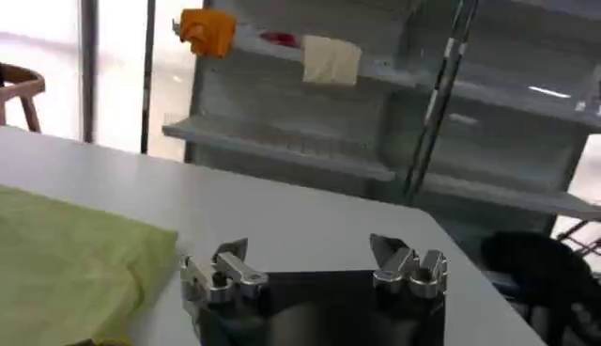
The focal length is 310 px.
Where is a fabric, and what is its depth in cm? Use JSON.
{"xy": [332, 55], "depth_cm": 107.4}
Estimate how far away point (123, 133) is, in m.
1.78
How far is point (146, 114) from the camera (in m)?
1.05
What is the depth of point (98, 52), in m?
1.66
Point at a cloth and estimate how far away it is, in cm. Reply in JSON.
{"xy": [208, 26], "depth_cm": 104.3}
